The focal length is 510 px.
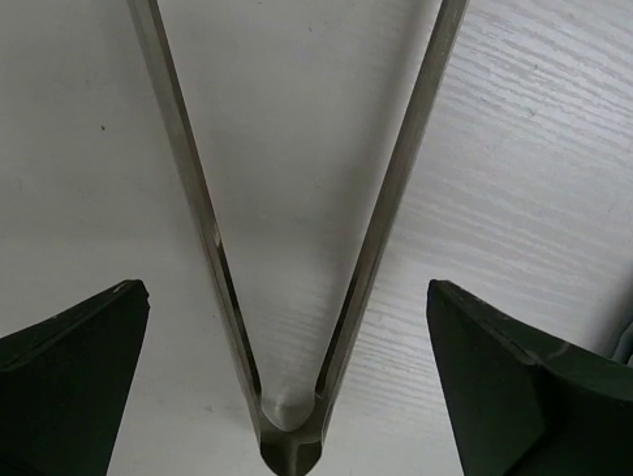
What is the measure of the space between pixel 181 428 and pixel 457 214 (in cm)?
12.8

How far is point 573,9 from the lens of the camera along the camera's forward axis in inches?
5.86

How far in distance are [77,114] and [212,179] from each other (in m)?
0.046

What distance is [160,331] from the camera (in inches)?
7.05

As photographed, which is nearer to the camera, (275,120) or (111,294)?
(111,294)

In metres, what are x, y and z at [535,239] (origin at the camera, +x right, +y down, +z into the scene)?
(0.073, 0.000, 0.170)

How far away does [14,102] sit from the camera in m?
0.155

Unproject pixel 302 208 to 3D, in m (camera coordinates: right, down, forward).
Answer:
(-0.005, -0.010, 0.166)

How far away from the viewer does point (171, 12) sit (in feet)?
0.485

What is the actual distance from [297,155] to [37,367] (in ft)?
0.319

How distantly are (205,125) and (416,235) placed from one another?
77 millimetres

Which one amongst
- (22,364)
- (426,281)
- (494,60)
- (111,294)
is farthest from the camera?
(426,281)

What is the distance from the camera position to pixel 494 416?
99 mm

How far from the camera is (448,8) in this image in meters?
0.148

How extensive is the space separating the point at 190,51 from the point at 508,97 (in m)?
0.097

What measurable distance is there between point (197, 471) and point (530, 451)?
152mm

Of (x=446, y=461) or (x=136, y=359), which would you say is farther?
(x=446, y=461)

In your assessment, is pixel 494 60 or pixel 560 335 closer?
pixel 494 60

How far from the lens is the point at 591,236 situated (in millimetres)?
170

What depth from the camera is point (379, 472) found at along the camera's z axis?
198 mm

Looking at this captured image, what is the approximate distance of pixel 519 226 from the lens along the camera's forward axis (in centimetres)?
16.9

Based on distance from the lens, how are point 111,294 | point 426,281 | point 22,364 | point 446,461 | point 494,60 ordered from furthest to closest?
1. point 446,461
2. point 426,281
3. point 494,60
4. point 111,294
5. point 22,364

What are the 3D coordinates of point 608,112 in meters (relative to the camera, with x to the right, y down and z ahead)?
(0.090, -0.039, 0.158)
